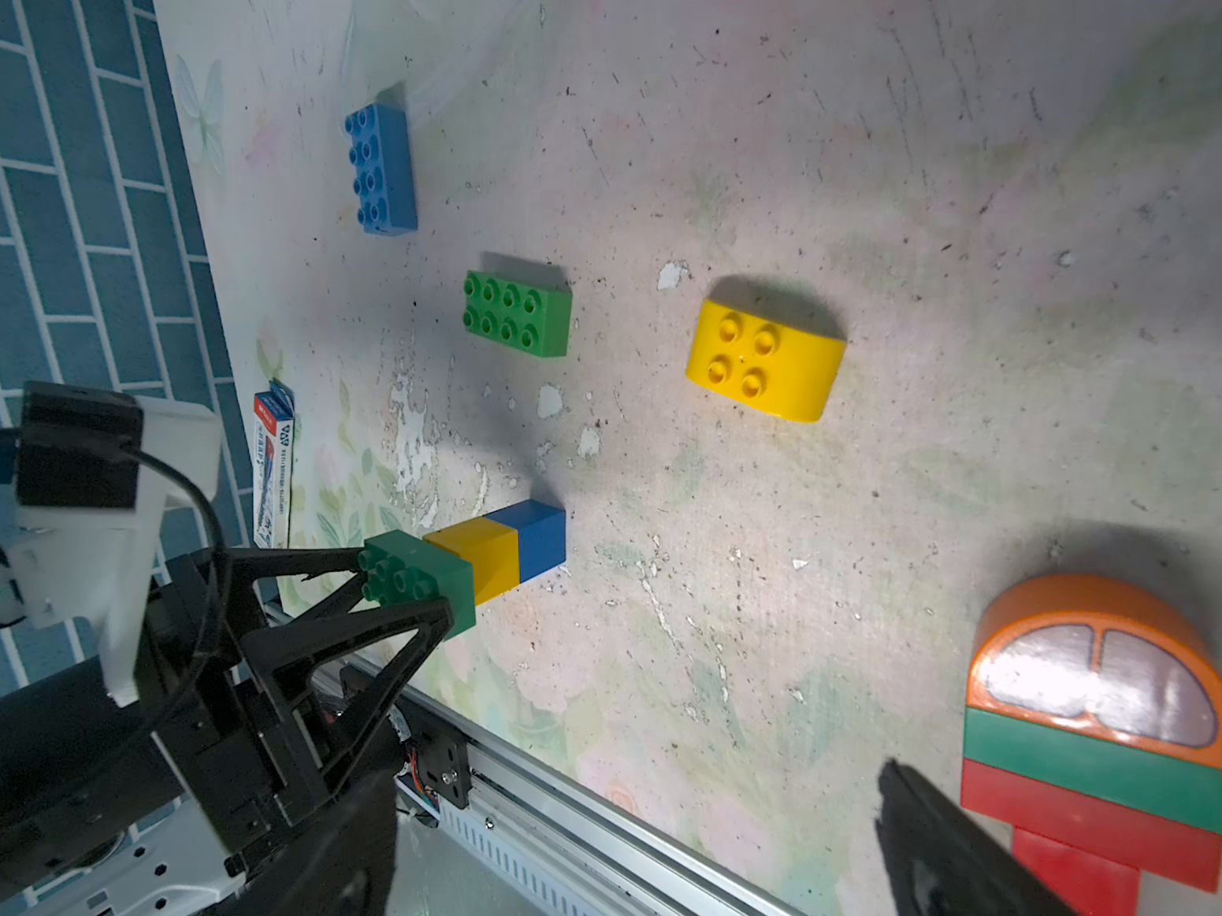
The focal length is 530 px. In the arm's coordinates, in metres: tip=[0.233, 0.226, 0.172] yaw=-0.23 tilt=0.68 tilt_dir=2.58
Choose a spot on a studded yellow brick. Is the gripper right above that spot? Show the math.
Studded yellow brick: pixel (772, 365)
Spot straight below the gripper: (865, 538)
Offset right in the picture ≈ -0.036 m
Offset up in the picture ≈ 0.065 m
Picture right, in the arm's axes = (cos(yaw), sin(yaw)) = (cos(-0.23), sin(-0.23)) = (0.974, -0.228)
Picture up, in the arm's axes = (-sin(yaw), cos(yaw)) = (0.228, 0.974)
Move = offset right × picture right + offset up × picture up = -0.036 × (0.974, -0.228) + 0.065 × (0.228, 0.974) = (-0.020, 0.072) m
Goal = tip + move = (0.233, 0.226) + (-0.020, 0.072) = (0.213, 0.298) m
Distance to move = √((-0.020)² + 0.072²) = 0.075 m
Lined up (within 0.02 m)? 0.075 ≥ 0.02, so no
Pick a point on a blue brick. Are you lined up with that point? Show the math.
Blue brick: pixel (378, 126)
Spot straight below the gripper: (865, 538)
Offset right in the picture ≈ -0.294 m
Offset up in the picture ≈ 0.189 m
Picture right, in the arm's axes = (cos(yaw), sin(yaw)) = (cos(-0.23), sin(-0.23)) = (0.974, -0.228)
Picture up, in the arm's axes = (-sin(yaw), cos(yaw)) = (0.228, 0.974)
Move = offset right × picture right + offset up × picture up = -0.294 × (0.974, -0.228) + 0.189 × (0.228, 0.974) = (-0.243, 0.251) m
Goal = tip + move = (0.233, 0.226) + (-0.243, 0.251) = (-0.010, 0.477) m
Distance to move = √((-0.243)² + 0.251²) = 0.349 m
Lined up (within 0.02 m)? 0.349 ≥ 0.02, so no
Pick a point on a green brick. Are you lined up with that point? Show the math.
Green brick: pixel (515, 313)
Spot straight below the gripper: (865, 538)
Offset right in the picture ≈ -0.180 m
Offset up in the picture ≈ 0.085 m
Picture right, in the arm's axes = (cos(yaw), sin(yaw)) = (cos(-0.23), sin(-0.23)) = (0.974, -0.228)
Picture up, in the arm's axes = (-sin(yaw), cos(yaw)) = (0.228, 0.974)
Move = offset right × picture right + offset up × picture up = -0.180 × (0.974, -0.228) + 0.085 × (0.228, 0.974) = (-0.156, 0.124) m
Goal = tip + move = (0.233, 0.226) + (-0.156, 0.124) = (0.077, 0.350) m
Distance to move = √((-0.156)² + 0.124²) = 0.199 m
Lined up (within 0.02 m)? 0.199 ≥ 0.02, so no
